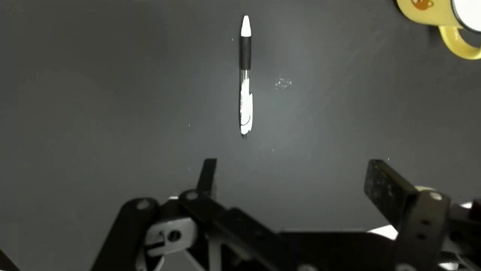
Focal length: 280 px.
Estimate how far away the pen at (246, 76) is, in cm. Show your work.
Actual size: about 14.1 cm
Edges: (246, 15), (246, 137)
Apparent size = 137 - 15 = 122 px
Distance = focal length * actual size / apparent size = 280 * 14.1 / 122 = 32.4 cm
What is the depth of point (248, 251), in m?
0.08
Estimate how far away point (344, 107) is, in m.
0.35
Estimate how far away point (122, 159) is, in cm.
34.3
